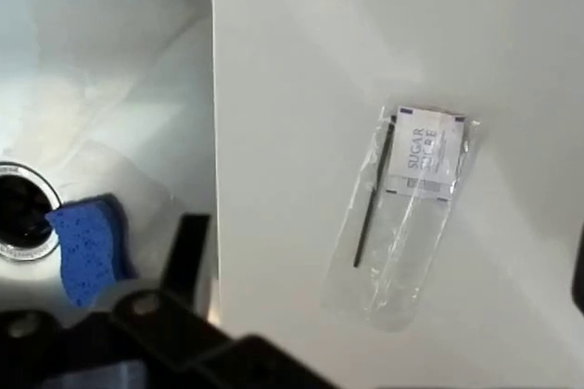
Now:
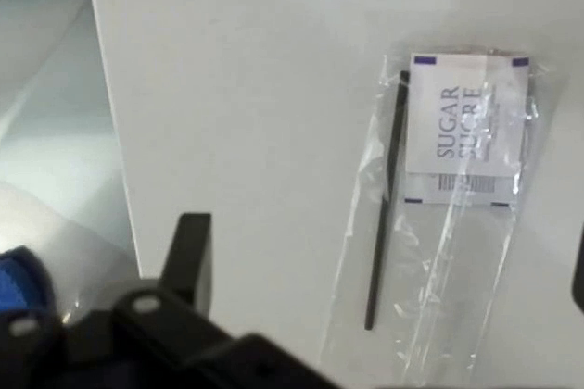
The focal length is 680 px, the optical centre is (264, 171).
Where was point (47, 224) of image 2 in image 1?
[132, 179]
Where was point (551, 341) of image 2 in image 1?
[465, 286]
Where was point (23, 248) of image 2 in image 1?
[110, 194]
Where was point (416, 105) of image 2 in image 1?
[398, 136]
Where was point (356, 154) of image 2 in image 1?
[359, 159]
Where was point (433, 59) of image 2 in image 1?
[411, 111]
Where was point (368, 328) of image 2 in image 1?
[355, 265]
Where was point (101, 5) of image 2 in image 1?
[218, 54]
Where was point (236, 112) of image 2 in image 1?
[291, 126]
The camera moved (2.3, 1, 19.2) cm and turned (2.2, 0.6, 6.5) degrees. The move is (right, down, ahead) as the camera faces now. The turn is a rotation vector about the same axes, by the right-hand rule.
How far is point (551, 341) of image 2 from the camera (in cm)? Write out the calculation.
Match in image 1: (465, 286)
Lens distortion: small
With the camera's turn undone = (465, 286) rotated by (-2.2, -0.6, -6.5) degrees = (472, 289)
Shift in x = 472 - 551 = -79 px
Pixels from centre = 472 - 264 = 208 px
Depth = (focal length · move right - pixels from centre · move ahead) / shift = (680 · 2.3 - 208 · 19.2) / (-79) = (1564 - 3993.6) / (-79) = -2429.6 / (-79) = 30.8 cm
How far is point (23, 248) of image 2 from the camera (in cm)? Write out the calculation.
Match in image 1: (110, 194)
Lens distortion: small
With the camera's turn undone = (110, 194) rotated by (-2.2, -0.6, -6.5) degrees = (107, 238)
Shift in x = 107 - 23 = 84 px
Pixels from centre = 107 - 264 = -157 px
Depth = (focal length · move right - pixels from centre · move ahead) / shift = (680 · 2.3 - (-157) · 19.2) / 84 = (1564 - (-3014.4)) / 84 = 4578.4 / 84 = 54.5 cm
